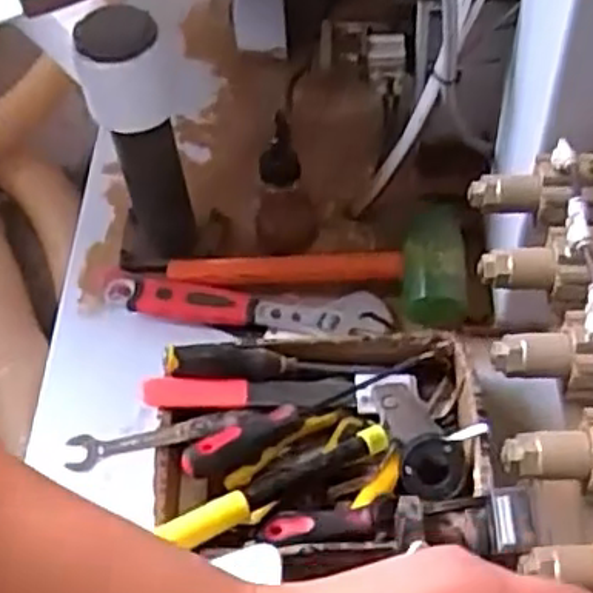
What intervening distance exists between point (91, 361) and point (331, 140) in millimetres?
439

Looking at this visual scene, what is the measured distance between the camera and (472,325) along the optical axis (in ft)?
2.989

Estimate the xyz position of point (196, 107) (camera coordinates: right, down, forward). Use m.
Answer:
(-0.130, -0.247, 1.139)

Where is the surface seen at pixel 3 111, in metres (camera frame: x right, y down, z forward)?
(-0.587, -0.373, 1.790)

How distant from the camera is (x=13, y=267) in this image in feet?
5.679

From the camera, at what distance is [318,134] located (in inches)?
46.93

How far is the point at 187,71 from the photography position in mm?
1163

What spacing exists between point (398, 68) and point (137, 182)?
29.3cm

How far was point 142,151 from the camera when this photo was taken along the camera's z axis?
84.7 centimetres

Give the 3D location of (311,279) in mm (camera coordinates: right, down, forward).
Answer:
(17, -18, 936)

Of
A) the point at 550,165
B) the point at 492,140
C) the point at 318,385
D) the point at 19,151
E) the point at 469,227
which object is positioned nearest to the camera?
the point at 550,165

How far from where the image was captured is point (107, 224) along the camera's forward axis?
104.3 cm

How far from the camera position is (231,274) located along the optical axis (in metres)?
0.939

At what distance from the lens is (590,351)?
55.3 centimetres

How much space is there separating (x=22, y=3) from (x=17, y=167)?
1.093 metres

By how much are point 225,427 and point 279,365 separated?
0.083 metres

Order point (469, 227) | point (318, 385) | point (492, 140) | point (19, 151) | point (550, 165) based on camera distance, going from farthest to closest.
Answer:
point (19, 151) → point (469, 227) → point (492, 140) → point (318, 385) → point (550, 165)

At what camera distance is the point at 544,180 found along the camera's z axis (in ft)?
2.098

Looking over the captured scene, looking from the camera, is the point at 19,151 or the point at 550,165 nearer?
the point at 550,165

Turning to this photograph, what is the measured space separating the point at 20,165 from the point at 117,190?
78.4cm

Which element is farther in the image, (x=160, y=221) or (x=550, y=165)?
(x=160, y=221)

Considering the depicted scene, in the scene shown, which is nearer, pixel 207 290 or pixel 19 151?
pixel 207 290
